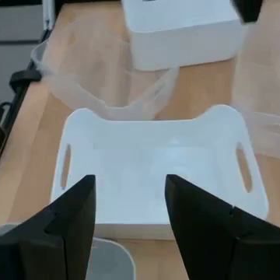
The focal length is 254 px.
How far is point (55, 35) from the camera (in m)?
0.540
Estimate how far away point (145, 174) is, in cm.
32.9
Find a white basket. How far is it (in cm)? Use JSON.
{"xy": [156, 171], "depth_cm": 33.0}
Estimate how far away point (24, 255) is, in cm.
3.7
